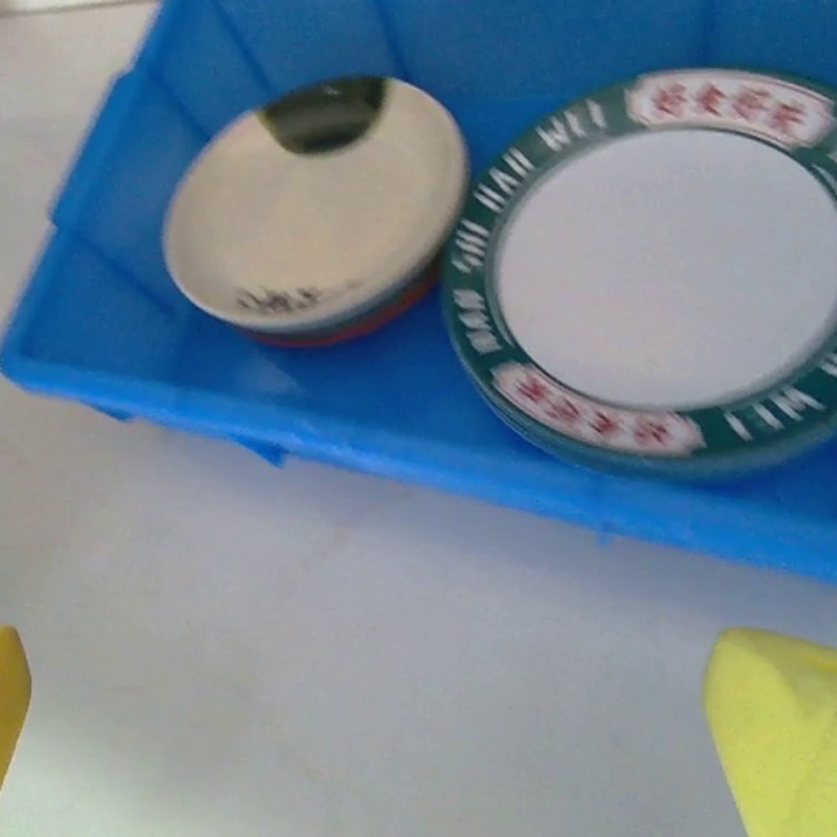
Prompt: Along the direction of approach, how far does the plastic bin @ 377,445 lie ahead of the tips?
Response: 12.2 cm

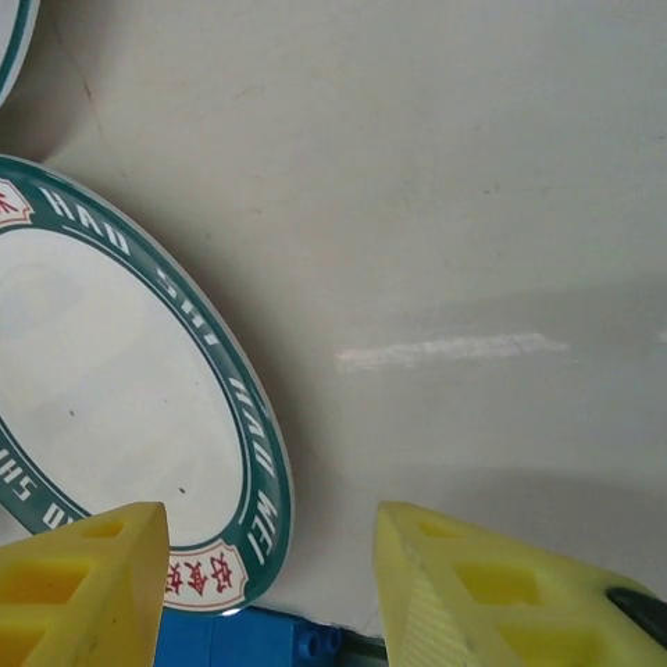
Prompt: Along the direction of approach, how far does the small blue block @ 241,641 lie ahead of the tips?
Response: 6.3 cm

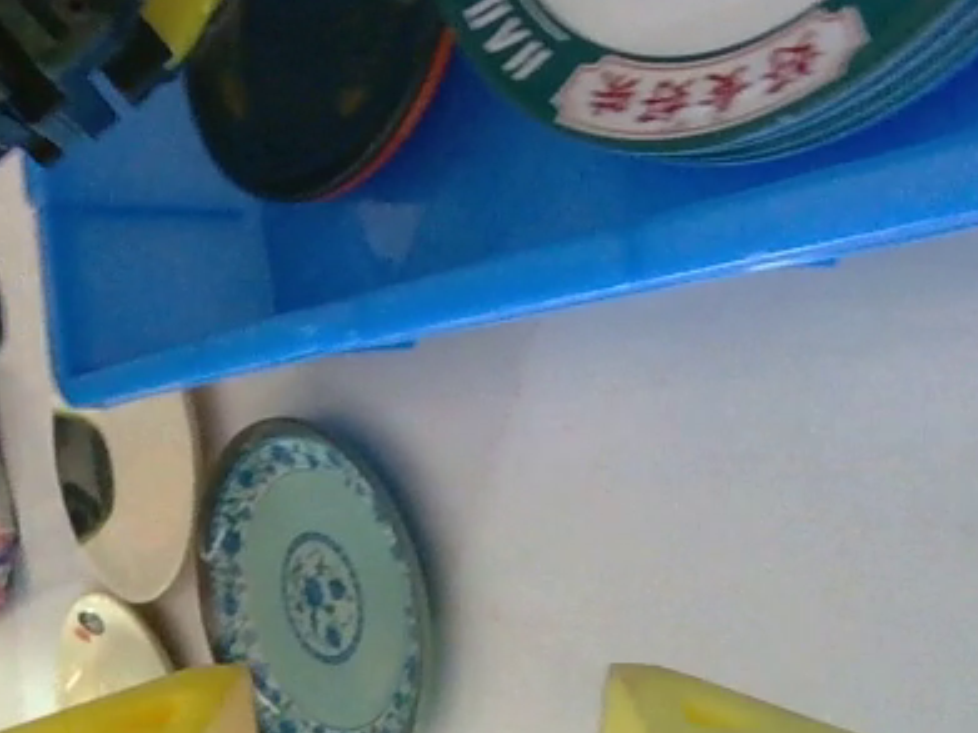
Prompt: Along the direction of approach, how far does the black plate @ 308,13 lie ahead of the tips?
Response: 30.2 cm

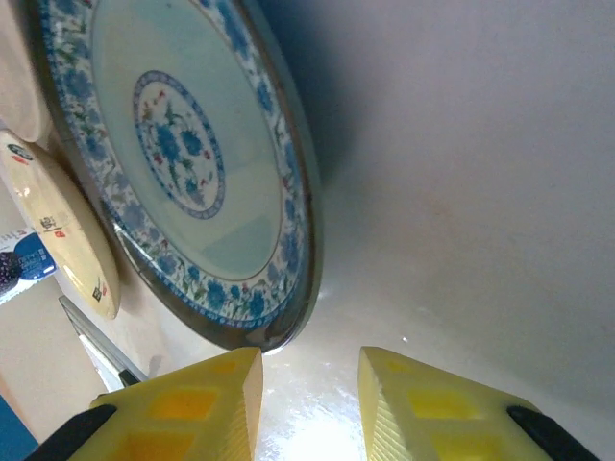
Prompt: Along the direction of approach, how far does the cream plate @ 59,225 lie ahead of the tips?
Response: 19.5 cm

